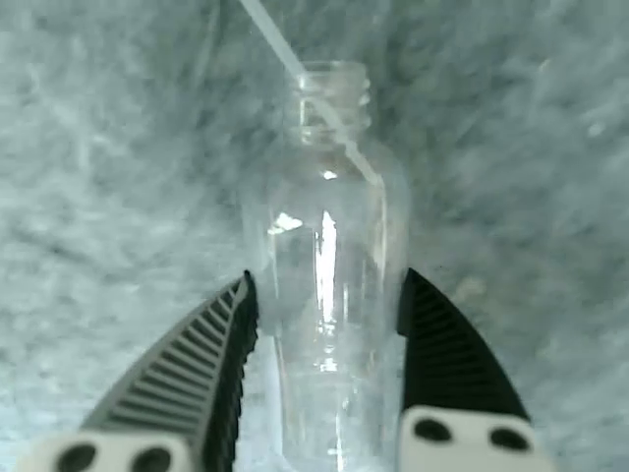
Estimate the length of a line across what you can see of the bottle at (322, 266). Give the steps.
True size ~ 4.7 cm
Opposite edges: (253, 266), (407, 266)
Size in pixels = 407 - 253 = 154 px
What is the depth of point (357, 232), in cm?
12.2
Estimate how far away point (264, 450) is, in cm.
19.1
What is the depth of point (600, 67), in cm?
11.4
